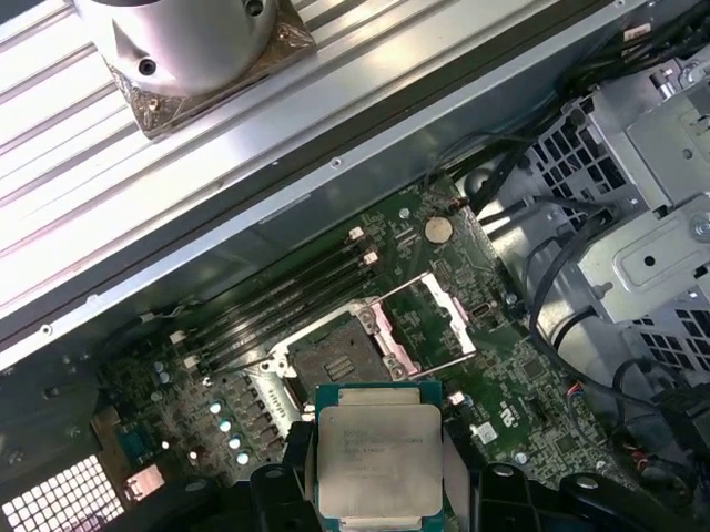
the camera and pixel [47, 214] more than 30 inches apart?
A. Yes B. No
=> B
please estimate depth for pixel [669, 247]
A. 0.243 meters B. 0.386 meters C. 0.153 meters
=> A
